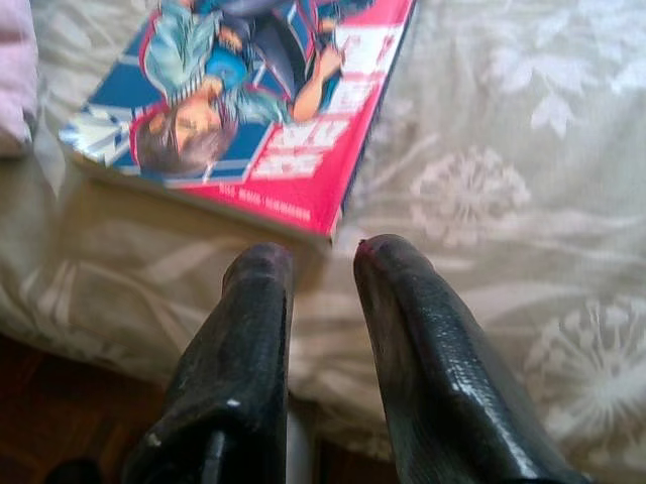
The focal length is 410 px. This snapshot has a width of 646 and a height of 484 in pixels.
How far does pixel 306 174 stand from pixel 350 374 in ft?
0.343

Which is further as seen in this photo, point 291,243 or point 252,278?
point 291,243

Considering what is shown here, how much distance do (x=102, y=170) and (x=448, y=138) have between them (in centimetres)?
19.1

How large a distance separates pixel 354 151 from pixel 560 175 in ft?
0.377

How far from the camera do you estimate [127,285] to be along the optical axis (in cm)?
21.7

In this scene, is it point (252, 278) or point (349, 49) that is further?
point (349, 49)

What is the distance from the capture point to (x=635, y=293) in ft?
0.641

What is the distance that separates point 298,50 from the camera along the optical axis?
0.805 feet

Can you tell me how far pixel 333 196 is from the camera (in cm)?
20.6

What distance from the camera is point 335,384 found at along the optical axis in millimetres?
204

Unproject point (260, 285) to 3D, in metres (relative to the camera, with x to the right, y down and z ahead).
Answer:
(-0.011, 0.009, 0.072)

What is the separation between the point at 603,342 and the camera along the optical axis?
0.626 feet

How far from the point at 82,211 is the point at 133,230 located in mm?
33

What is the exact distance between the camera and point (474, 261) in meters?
0.203

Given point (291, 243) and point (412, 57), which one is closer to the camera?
point (291, 243)

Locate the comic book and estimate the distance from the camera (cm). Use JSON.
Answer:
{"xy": [252, 110], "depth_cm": 22.6}

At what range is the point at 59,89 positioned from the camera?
0.241 meters

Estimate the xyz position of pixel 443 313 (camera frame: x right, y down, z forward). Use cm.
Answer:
(1.9, 1.2, 6.3)
